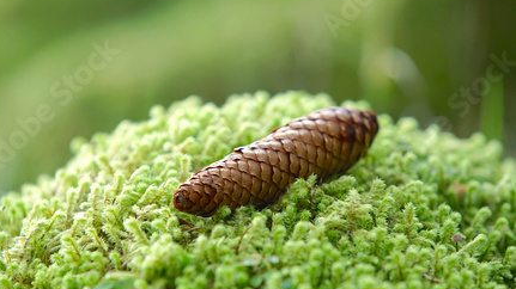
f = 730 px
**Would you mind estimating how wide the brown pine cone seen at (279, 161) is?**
2.5 centimeters

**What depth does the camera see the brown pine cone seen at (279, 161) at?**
34.8 centimeters

